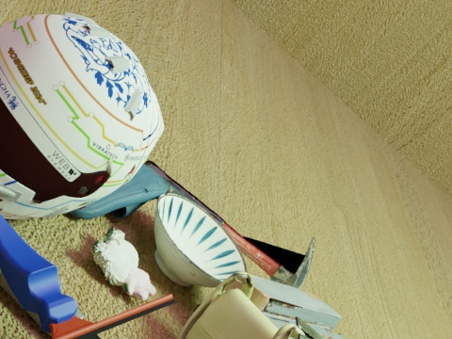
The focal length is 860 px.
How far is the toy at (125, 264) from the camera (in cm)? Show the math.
Opposite edges: (106, 233), (150, 299)
Actual span ≈ 10.6 cm
Span in pixels = √((150 − 106)² + (299 − 233)²) = 79 px
Distance from the camera = focal length × actual span / span in pixels = 860 × 10.6 / 79 = 115.4 cm
